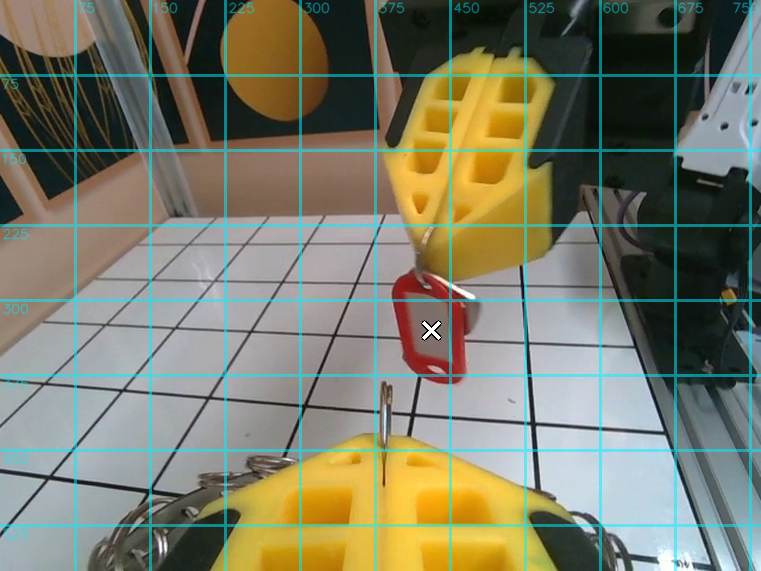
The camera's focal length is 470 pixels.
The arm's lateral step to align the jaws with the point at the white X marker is 1.3 cm to the right.
